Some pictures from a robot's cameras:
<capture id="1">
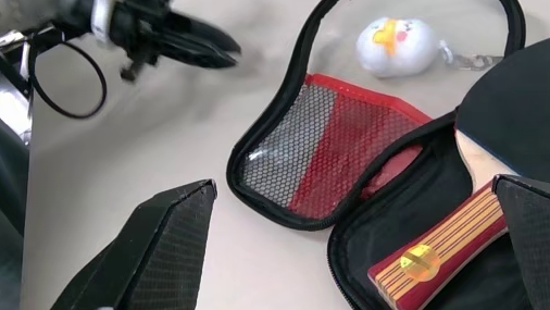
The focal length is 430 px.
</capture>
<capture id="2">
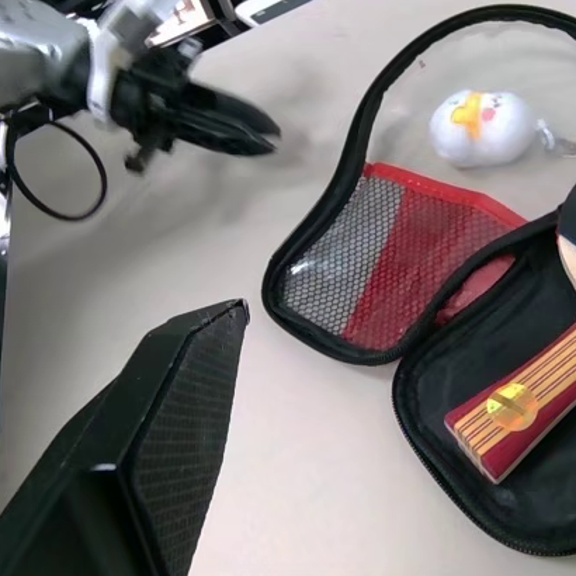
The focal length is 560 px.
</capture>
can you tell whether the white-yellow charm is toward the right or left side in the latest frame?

right

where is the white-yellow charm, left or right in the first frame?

right

